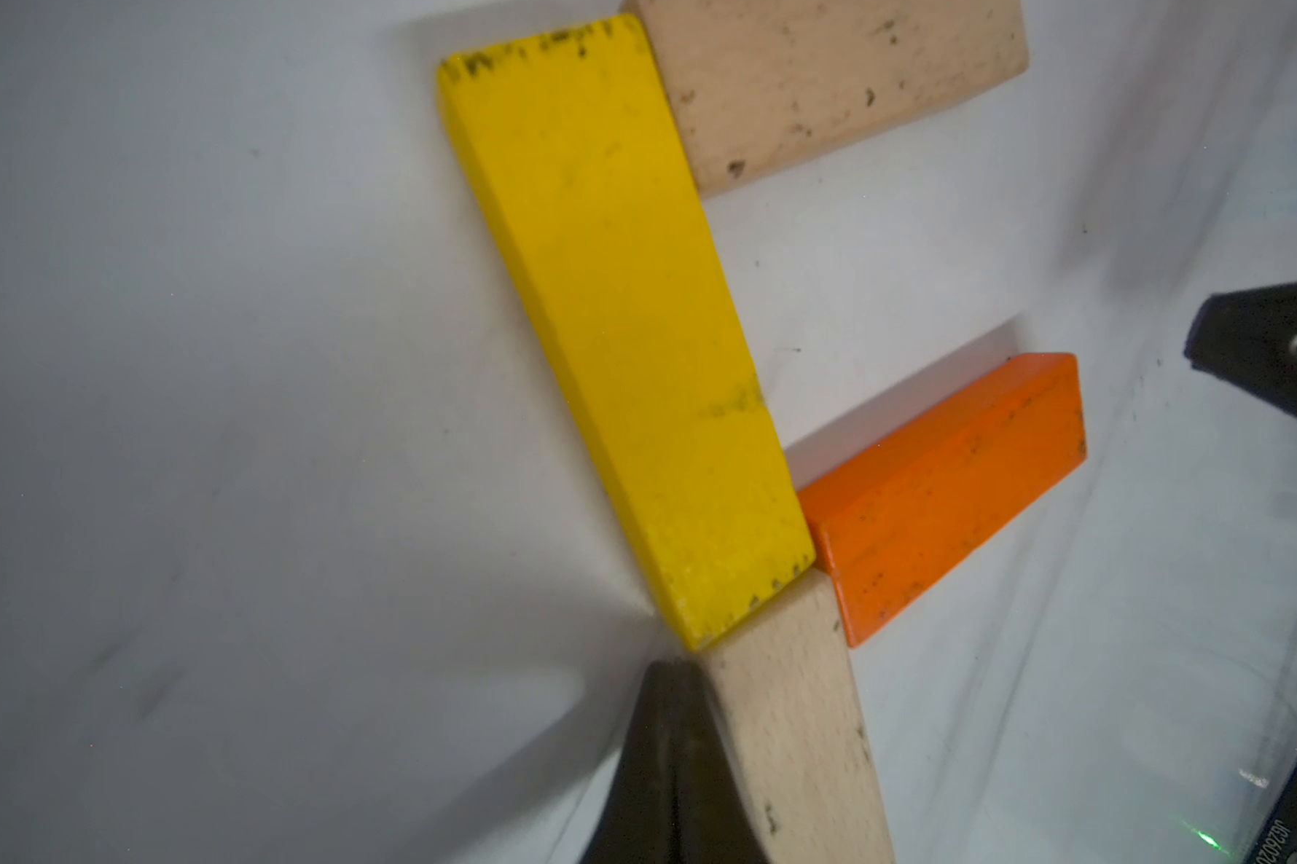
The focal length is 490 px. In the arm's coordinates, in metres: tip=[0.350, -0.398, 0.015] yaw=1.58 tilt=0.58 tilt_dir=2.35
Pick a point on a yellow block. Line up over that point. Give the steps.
Yellow block: pixel (622, 331)
Where the gripper would land: (667, 687)
Offset right in the image ~ -0.014 m
Offset up in the image ~ 0.063 m
Image right, in the arm's axes = (cos(yaw), sin(yaw)) = (cos(1.58), sin(1.58)) = (-0.009, 1.000)
Image up, in the arm's axes = (-sin(yaw), cos(yaw)) = (-1.000, -0.009)
Move = offset right * image right + offset up * image up = -0.014 * (-0.009, 1.000) + 0.063 * (-1.000, -0.009) = (-0.063, -0.015) m
New position = tip + move = (0.350, -0.398) + (-0.063, -0.015) = (0.287, -0.413) m
Distance to move = sqrt((-0.063)**2 + (-0.015)**2) = 0.065 m
Lined up before moving (within 0.02 m)? 0.065 >= 0.02, so no
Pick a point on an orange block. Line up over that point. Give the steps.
Orange block: pixel (949, 489)
Where the gripper would land: (667, 687)
Offset right in the image ~ 0.061 m
Offset up in the image ~ 0.034 m
Image right, in the arm's axes = (cos(yaw), sin(yaw)) = (cos(1.58), sin(1.58)) = (-0.009, 1.000)
Image up, in the arm's axes = (-sin(yaw), cos(yaw)) = (-1.000, -0.009)
Move = offset right * image right + offset up * image up = 0.061 * (-0.009, 1.000) + 0.034 * (-1.000, -0.009) = (-0.035, 0.061) m
New position = tip + move = (0.350, -0.398) + (-0.035, 0.061) = (0.315, -0.337) m
Distance to move = sqrt((-0.035)**2 + 0.061**2) = 0.070 m
Lined up before moving (within 0.02 m)? 0.070 >= 0.02, so no
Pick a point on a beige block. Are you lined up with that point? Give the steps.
Beige block: pixel (833, 73)
Where the gripper would land: (667, 687)
Offset right in the image ~ 0.023 m
Offset up in the image ~ 0.105 m
Image right, in the arm's axes = (cos(yaw), sin(yaw)) = (cos(1.58), sin(1.58)) = (-0.009, 1.000)
Image up, in the arm's axes = (-sin(yaw), cos(yaw)) = (-1.000, -0.009)
Move = offset right * image right + offset up * image up = 0.023 * (-0.009, 1.000) + 0.105 * (-1.000, -0.009) = (-0.105, 0.022) m
New position = tip + move = (0.350, -0.398) + (-0.105, 0.022) = (0.245, -0.376) m
Distance to move = sqrt((-0.105)**2 + 0.022**2) = 0.107 m
Lined up (within 0.02 m)? 0.107 >= 0.02, so no
